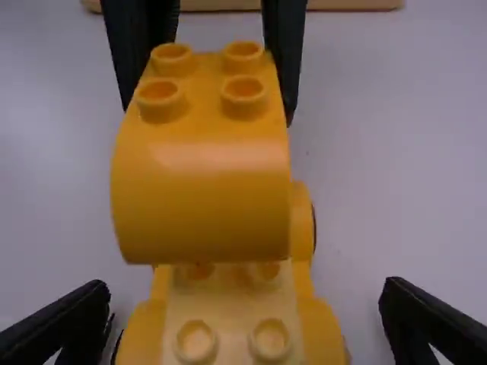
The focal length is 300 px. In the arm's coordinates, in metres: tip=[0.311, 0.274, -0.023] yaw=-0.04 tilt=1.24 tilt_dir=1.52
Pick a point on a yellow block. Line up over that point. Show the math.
Yellow block: pixel (202, 182)
Going straight down, the gripper lands at: (246, 295)
Error right in the picture ≈ -0.009 m
Error up in the picture ≈ -0.006 m (as if seen from straight overhead; perspective puts the point's pixel above the landing spot)
Picture right, in the arm's axes = (cos(yaw), sin(yaw)) = (cos(-0.04), sin(-0.04)) = (0.999, -0.040)
Picture up, in the arm's axes = (-sin(yaw), cos(yaw)) = (0.040, 0.999)
Move = error right × picture right + error up × picture up = -0.009 × (0.999, -0.040) + (-0.006) × (0.040, 0.999) = (-0.009, -0.006) m
New position = tip + move = (0.311, 0.274) + (-0.009, -0.006) = (0.302, 0.268) m
Distance to move = √((-0.009)² + (-0.006)²) = 0.011 m
Lined up to begin with (within 0.02 m)? 0.011 < 0.02, so yes
